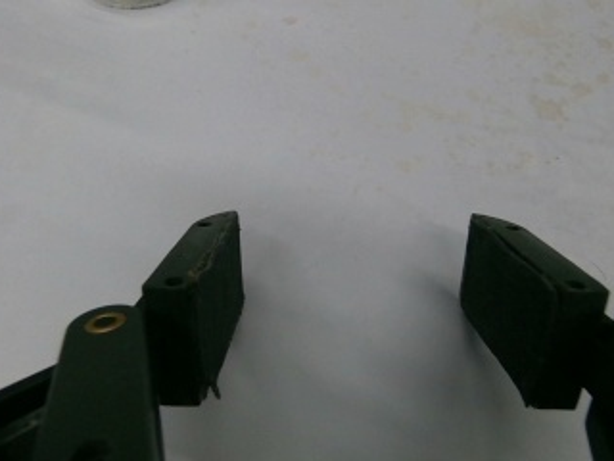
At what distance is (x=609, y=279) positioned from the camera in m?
0.113

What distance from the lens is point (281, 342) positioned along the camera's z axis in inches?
4.11

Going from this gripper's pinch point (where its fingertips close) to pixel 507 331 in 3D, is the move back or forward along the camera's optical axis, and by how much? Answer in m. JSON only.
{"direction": "back", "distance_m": 0.034}

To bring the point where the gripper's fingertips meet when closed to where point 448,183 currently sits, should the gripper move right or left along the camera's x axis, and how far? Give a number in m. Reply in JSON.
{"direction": "right", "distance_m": 0.032}

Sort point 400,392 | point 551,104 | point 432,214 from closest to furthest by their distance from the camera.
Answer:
1. point 400,392
2. point 432,214
3. point 551,104

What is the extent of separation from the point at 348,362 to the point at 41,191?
102 millimetres

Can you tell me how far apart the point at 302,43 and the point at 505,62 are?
0.256 feet

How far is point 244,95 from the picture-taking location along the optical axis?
0.146 metres

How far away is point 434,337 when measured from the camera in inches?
4.15

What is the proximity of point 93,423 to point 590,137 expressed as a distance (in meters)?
0.160

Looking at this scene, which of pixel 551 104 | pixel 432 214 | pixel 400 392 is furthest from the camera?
pixel 551 104

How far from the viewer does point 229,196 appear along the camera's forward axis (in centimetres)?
12.6

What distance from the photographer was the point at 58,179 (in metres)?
0.128

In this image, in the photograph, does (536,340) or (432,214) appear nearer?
(536,340)

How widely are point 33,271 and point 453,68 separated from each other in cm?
15.3

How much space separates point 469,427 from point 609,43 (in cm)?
16.2

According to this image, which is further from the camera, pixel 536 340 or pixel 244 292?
pixel 244 292

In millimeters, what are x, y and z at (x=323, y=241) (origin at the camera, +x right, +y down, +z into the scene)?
(5, 3, 119)

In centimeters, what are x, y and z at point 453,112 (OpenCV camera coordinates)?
(5.1, -4.1, 14.3)

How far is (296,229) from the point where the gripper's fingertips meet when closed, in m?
0.018

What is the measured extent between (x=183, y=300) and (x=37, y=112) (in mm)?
115

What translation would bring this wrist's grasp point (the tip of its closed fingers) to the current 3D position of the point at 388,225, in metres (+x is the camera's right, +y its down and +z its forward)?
(0.012, -0.008, 0.009)

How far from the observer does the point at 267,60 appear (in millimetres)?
155

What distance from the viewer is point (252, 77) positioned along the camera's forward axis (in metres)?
0.150

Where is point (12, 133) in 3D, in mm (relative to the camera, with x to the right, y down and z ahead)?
(-95, -31, 136)

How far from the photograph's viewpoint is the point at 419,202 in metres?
0.125
